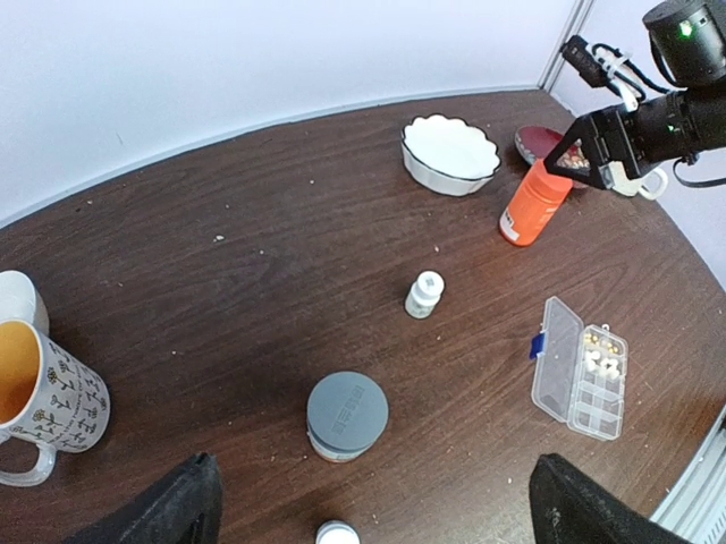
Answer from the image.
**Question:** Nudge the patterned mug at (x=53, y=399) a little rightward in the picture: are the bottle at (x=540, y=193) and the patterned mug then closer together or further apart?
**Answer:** closer together

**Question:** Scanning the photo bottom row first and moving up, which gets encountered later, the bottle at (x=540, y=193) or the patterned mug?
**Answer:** the bottle

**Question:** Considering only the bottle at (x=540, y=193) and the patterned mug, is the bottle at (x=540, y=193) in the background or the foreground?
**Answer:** the background

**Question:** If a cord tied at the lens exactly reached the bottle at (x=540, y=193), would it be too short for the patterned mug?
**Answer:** no

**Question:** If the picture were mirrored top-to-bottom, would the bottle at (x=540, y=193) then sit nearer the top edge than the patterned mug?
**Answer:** no

